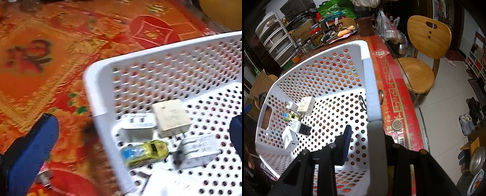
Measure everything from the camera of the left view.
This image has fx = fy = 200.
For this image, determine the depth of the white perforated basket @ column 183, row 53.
28.1 cm.
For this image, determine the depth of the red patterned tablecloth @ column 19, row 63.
44.8 cm.
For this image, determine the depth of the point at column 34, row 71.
43.4 cm.
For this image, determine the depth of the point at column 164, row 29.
53.9 cm.
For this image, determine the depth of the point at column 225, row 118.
34.3 cm.
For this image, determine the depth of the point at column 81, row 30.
53.3 cm.
